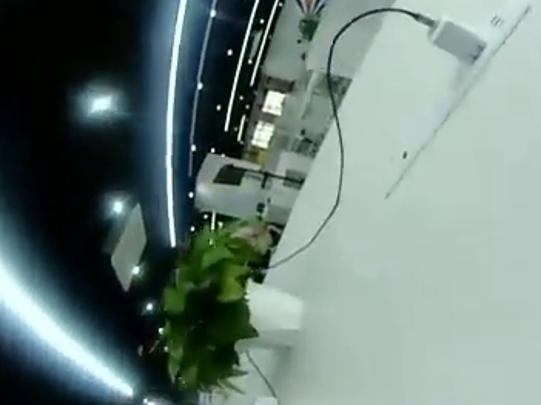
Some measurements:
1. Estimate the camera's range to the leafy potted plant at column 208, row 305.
The leafy potted plant at column 208, row 305 sits about 59.0 centimeters away.
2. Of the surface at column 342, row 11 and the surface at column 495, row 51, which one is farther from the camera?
The more distant is the surface at column 342, row 11.
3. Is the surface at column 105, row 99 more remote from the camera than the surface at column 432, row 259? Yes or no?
Yes.
